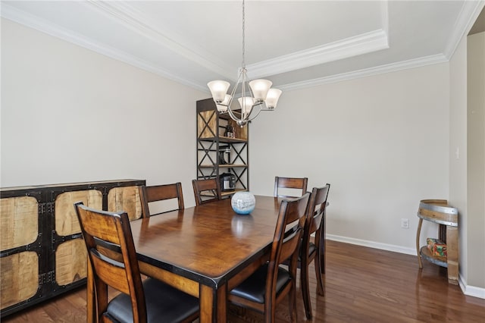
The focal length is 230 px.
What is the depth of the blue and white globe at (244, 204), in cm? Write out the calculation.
Endpoints: (230, 203), (255, 203)
True span ≈ 19.0 cm
Apparent span = 255 − 230 = 25 px
Depth = focal length × true span ÷ apparent span = 230 × 19.0 ÷ 25 = 174.8 cm
